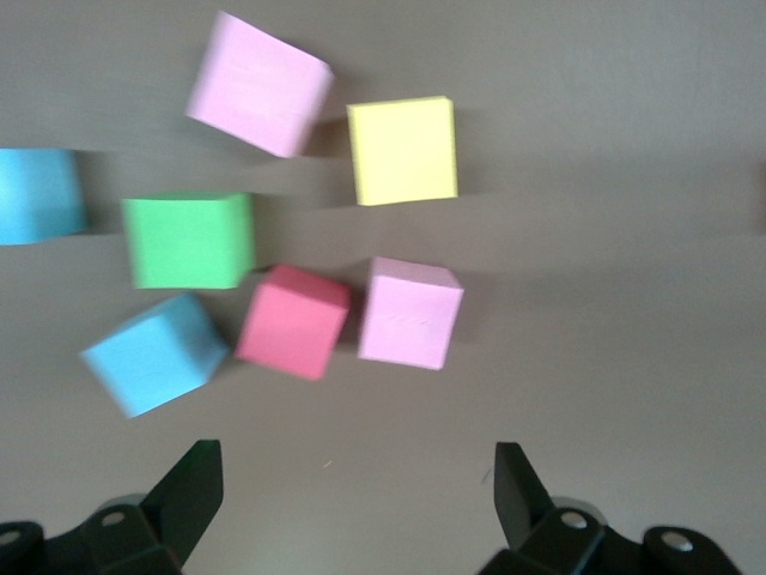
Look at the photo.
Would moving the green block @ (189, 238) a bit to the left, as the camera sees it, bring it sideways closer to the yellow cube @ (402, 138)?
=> No.
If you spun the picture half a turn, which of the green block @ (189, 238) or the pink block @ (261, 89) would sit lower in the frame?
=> The pink block.
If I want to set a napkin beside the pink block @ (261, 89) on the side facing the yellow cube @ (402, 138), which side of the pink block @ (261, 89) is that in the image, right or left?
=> Right.
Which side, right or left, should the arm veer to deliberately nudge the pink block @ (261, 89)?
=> Left.
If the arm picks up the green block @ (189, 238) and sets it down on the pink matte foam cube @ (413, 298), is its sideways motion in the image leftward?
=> No.
